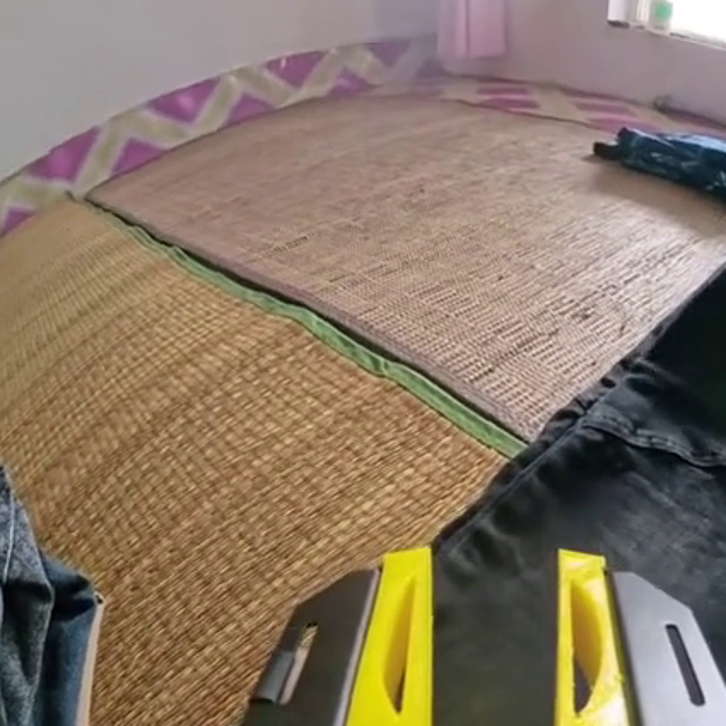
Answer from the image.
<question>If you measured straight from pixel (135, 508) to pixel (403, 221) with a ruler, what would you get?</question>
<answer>71 cm</answer>
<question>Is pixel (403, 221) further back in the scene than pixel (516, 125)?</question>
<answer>no</answer>
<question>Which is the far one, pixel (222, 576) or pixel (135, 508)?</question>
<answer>pixel (135, 508)</answer>
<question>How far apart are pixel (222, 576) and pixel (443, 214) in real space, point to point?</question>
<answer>79 cm</answer>
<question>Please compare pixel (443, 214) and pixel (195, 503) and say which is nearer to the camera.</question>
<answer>pixel (195, 503)</answer>
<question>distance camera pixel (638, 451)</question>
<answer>41 cm</answer>
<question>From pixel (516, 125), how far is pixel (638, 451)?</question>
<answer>155 cm</answer>
